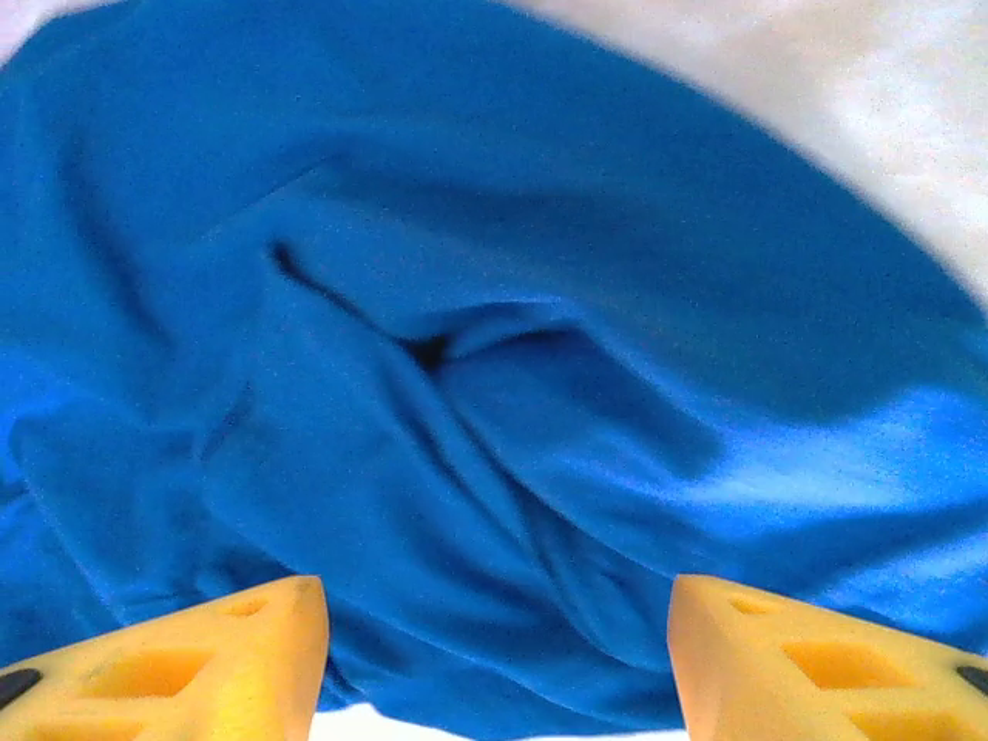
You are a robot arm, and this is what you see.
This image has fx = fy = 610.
what's the side-to-side gap from the fingers to the blue cloth at column 409, row 301
Measure in centimetres. Answer: From here, 2.9 centimetres left.
Based on the wrist camera, what up or down move of the end effector aligns it with the blue cloth at column 409, row 301, in centimetres? Answer: Go 0.5 centimetres up.
Along the approach direction, how far must the gripper still advance to reach the blue cloth at column 409, row 301, in centimetres? Answer: Estimated 13.0 centimetres.
